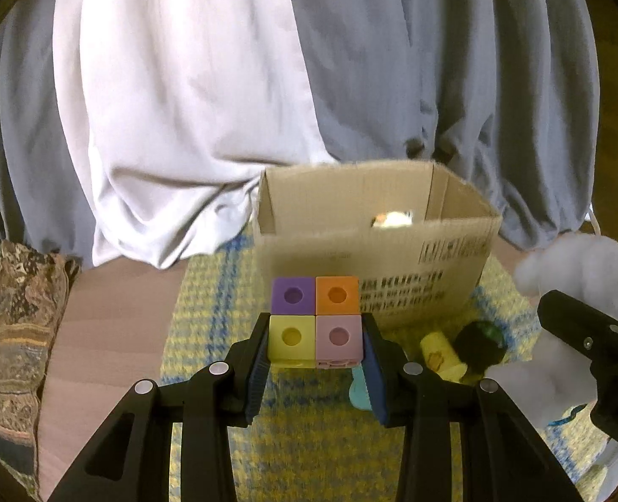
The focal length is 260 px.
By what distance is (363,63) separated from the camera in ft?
1.073

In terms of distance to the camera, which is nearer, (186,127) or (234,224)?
(186,127)

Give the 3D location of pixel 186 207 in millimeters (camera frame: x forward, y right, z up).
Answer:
(404, -209, 74)

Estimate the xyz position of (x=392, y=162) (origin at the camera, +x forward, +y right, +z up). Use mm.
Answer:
(311, 107, 115)

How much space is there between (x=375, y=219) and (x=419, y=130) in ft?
0.698

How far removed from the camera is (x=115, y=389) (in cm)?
23.8

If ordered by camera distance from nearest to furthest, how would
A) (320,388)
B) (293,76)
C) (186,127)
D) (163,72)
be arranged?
(320,388) → (163,72) → (186,127) → (293,76)

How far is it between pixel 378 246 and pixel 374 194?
153mm

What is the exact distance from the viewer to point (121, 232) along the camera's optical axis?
13.30 inches

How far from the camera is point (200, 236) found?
16.82 inches

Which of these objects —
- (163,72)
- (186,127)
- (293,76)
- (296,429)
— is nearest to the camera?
(296,429)

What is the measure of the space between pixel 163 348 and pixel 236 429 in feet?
0.505

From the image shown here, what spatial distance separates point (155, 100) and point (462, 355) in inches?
19.36

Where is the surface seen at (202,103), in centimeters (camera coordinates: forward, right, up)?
(34.0, -16.9, 23.3)

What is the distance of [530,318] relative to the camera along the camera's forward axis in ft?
0.867

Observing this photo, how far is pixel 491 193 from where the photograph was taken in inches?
16.70

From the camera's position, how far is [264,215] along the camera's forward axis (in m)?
0.266

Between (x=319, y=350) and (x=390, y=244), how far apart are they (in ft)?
0.411

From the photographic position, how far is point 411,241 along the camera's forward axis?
0.654ft

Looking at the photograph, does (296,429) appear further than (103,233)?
No

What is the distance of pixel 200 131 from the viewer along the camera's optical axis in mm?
369

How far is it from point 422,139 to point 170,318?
0.524 meters

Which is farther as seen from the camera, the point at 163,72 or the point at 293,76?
the point at 293,76
